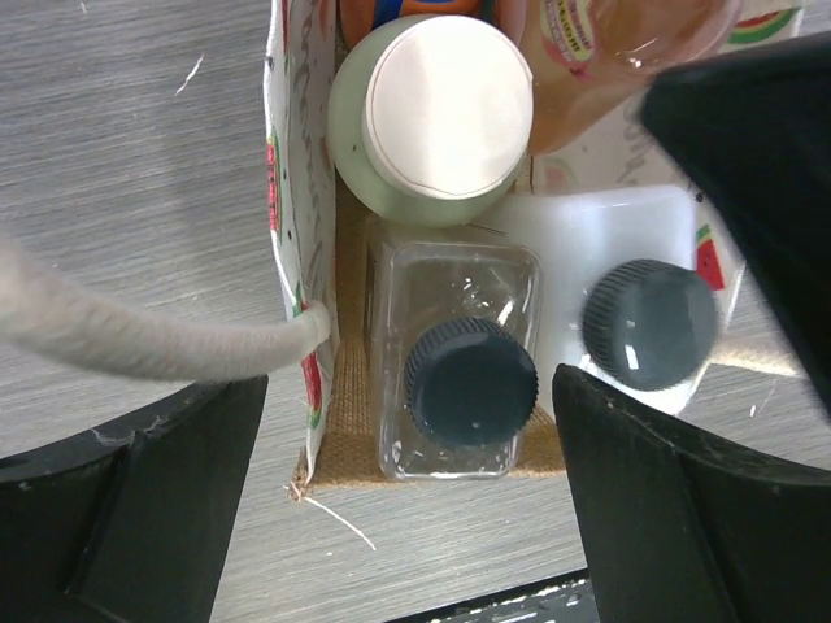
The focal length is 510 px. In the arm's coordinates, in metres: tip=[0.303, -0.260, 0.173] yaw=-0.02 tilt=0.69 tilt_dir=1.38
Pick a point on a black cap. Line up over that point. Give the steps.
Black cap: at (469, 375)
Going straight down, the gripper lands at: (408, 371)
Gap right in the picture: about 0.013 m
Gap up in the picture: about 0.005 m
Picture right, in the arm's axes = (cos(yaw), sin(yaw)) = (cos(-0.02), sin(-0.02)) = (1.000, -0.020)
Picture up, in the arm's axes = (-sin(yaw), cos(yaw)) = (0.020, 1.000)
Move = gap right * picture right + gap up * picture up = 0.013 * (1.000, -0.020) + 0.005 * (0.020, 1.000) = (0.013, 0.005) m
Goal = tip + move = (0.303, -0.260) + (0.013, 0.005) = (0.316, -0.255) m
Length of the move = sqrt(0.013^2 + 0.005^2) = 0.014 m
Lined up to begin with (within 0.02 m)? 0.014 < 0.02, so yes
